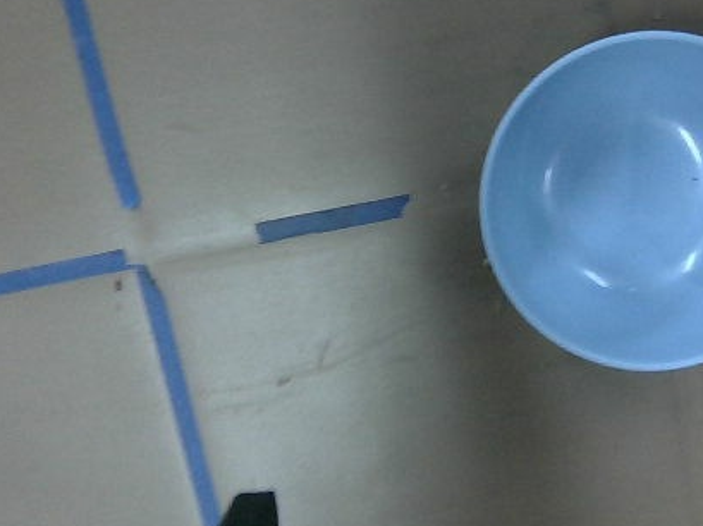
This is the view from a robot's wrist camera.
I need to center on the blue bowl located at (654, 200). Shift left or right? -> Right.
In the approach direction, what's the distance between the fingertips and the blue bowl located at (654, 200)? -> Roughly 20.8 cm.
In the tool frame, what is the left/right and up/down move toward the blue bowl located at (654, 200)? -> 7.4 cm to the right, 4.1 cm up.
